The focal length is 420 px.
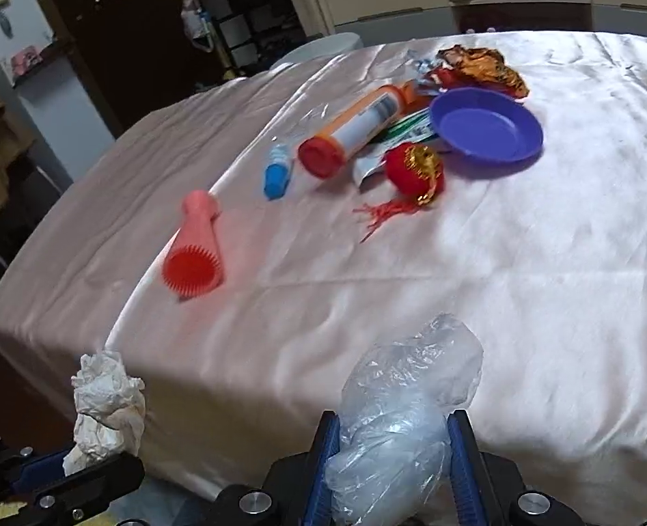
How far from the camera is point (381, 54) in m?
0.508

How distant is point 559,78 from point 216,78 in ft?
7.593

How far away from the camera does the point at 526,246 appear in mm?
191

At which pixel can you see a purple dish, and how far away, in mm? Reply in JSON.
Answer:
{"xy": [487, 130], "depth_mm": 259}

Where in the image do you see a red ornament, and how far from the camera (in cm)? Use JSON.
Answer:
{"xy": [415, 171], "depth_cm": 23.3}

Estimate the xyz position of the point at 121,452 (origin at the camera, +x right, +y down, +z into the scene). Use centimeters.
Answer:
(-8.6, 7.3, 14.5)

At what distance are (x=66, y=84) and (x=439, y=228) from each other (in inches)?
76.33

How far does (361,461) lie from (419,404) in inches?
0.95

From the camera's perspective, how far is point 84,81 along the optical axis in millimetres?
1566

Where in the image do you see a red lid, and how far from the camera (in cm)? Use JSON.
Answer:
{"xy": [320, 158], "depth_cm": 26.7}

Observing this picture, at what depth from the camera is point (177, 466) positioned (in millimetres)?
386

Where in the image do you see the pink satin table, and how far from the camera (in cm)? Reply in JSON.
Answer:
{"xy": [630, 283], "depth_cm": 15.2}

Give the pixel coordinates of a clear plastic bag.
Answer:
(402, 413)

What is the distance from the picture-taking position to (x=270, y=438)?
0.696ft

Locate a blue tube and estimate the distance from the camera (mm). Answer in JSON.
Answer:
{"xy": [277, 177], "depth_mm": 309}

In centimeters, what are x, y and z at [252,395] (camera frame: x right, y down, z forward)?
(-3.5, 6.3, 19.4)

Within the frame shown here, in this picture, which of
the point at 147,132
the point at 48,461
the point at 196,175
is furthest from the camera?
the point at 147,132

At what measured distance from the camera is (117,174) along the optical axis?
55.2 centimetres

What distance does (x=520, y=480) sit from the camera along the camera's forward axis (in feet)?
0.242

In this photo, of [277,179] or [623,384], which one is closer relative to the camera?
[623,384]

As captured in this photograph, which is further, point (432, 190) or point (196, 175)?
point (196, 175)

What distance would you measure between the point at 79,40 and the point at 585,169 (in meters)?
2.365

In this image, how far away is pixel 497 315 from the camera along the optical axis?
0.169 meters
